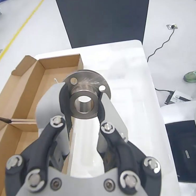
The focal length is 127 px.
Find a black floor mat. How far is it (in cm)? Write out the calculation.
Pixel: (100, 3)
Endpoints: (59, 12), (148, 6)
Span in pixels = sqrt((148 - 59)^2 + (12 - 6)^2) = 89 px
Actual span: about 72.8 cm
Depth = focal length * actual span / span in pixels = 127 * 72.8 / 89 = 103.9 cm
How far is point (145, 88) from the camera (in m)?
0.455
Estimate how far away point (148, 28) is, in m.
1.781
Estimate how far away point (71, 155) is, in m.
0.386
